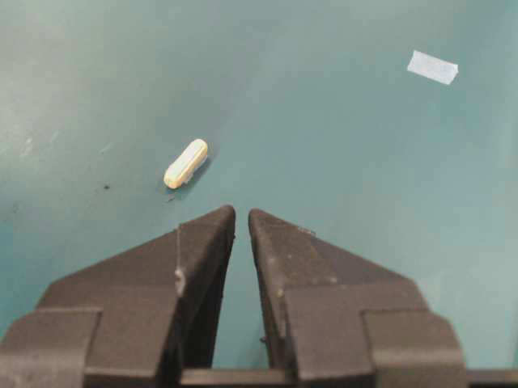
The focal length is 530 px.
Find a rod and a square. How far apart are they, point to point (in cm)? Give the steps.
Rod: pixel (187, 164), depth ~ 22.4 cm
Square: pixel (433, 66), depth ~ 29.6 cm
Gap in the image plane ~ 14.2 cm
Depth gap = 29.6 - 22.4 = 7.2 cm
Straight-line distance = sqrt(gap in the image plane**2 + depth gap**2) = sqrt(14.2**2 + 7.2**2) = 15.9 cm
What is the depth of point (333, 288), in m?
0.088
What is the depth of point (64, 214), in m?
0.206
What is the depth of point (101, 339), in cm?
7.9
